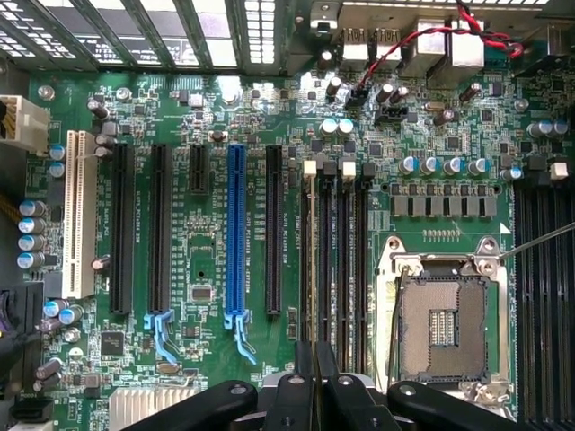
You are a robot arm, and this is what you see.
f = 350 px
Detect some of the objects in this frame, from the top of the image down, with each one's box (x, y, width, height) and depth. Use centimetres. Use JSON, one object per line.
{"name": "cylindrical capacitor", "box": [326, 76, 16, 21], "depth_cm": 19.4}
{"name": "cylindrical capacitor", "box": [459, 83, 23, 19], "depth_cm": 19.7}
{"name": "cylindrical capacitor", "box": [376, 84, 18, 19], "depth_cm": 19.4}
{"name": "cylindrical capacitor", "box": [389, 86, 20, 18], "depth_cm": 19.3}
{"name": "cylindrical capacitor", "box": [86, 99, 24, 21], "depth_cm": 18.7}
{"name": "cylindrical capacitor", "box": [433, 109, 22, 18], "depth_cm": 19.6}
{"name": "cylindrical capacitor", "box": [526, 120, 27, 18], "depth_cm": 20.1}
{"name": "black expansion slot", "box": [109, 144, 26, 171], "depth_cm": 19.2}
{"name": "black expansion slot", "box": [148, 145, 24, 169], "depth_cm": 19.4}
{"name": "black expansion slot", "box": [265, 145, 19, 171], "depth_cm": 19.7}
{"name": "blue expansion slot", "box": [224, 145, 32, 220], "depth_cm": 18.6}
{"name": "cylindrical capacitor", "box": [398, 156, 20, 19], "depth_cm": 19.6}
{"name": "cylindrical capacitor", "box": [443, 157, 20, 18], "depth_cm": 19.8}
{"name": "cylindrical capacitor", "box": [420, 157, 18, 18], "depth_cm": 19.7}
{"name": "cylindrical capacitor", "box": [468, 158, 22, 18], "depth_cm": 19.8}
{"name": "cylindrical capacitor", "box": [18, 217, 29, 16], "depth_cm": 18.3}
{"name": "cylindrical capacitor", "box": [17, 251, 28, 18], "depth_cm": 18.3}
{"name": "cylindrical capacitor", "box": [43, 299, 26, 19], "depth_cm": 18.4}
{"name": "cylindrical capacitor", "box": [58, 304, 26, 21], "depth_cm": 18.4}
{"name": "cylindrical capacitor", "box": [35, 357, 28, 23], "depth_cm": 18.6}

